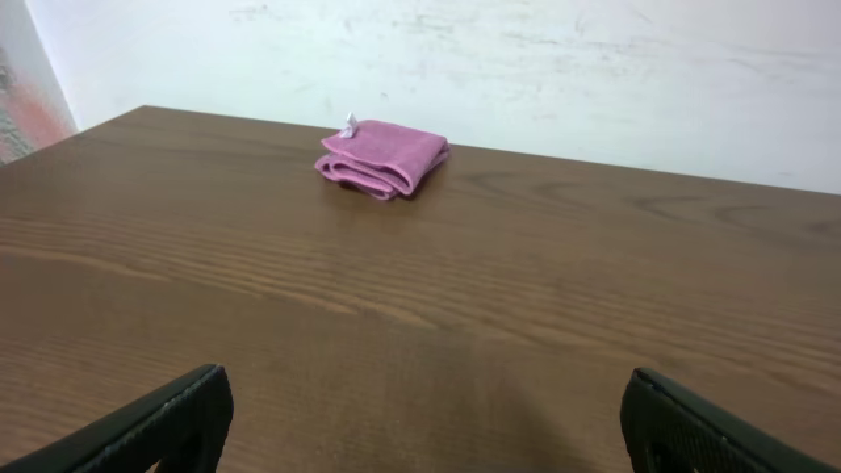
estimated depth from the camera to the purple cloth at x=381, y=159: 18.1 inches.
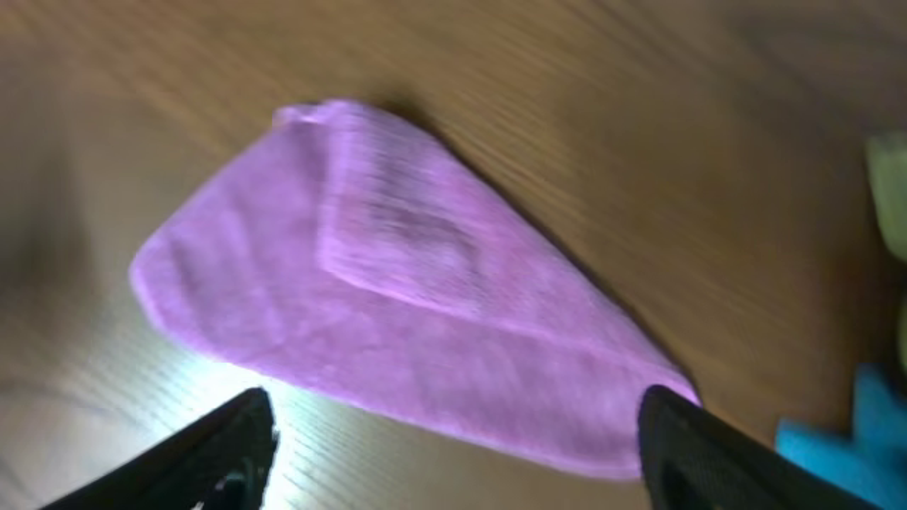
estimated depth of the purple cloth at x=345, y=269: 11.6 inches.
